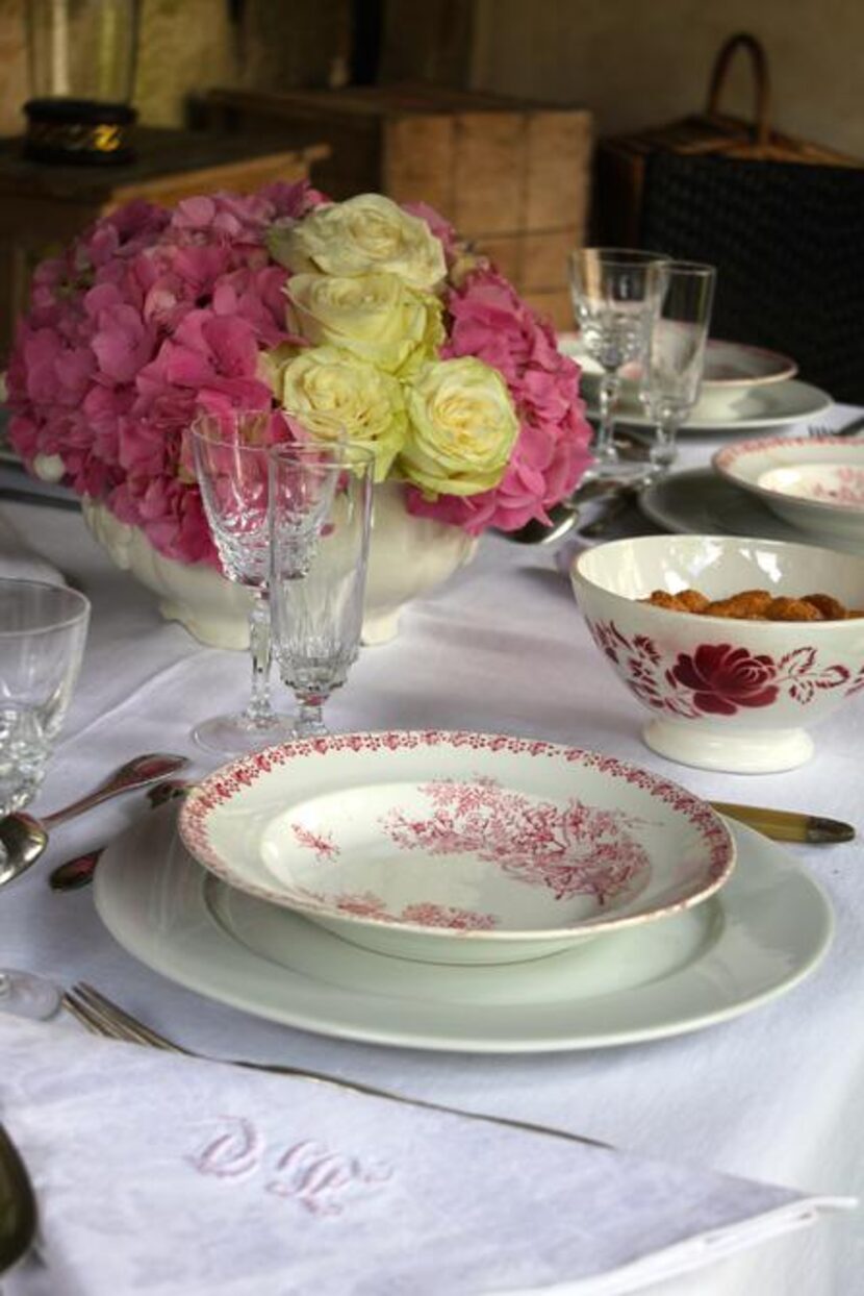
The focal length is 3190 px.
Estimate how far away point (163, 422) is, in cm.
150.1
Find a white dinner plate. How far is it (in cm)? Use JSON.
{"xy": [467, 1000], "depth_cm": 116.4}
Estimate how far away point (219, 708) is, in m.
1.51
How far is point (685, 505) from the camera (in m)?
1.86
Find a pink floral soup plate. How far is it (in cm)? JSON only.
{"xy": [456, 840], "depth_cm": 129.3}
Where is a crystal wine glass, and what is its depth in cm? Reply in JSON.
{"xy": [239, 561], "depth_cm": 145.3}
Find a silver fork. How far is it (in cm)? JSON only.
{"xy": [145, 1036], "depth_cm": 114.6}
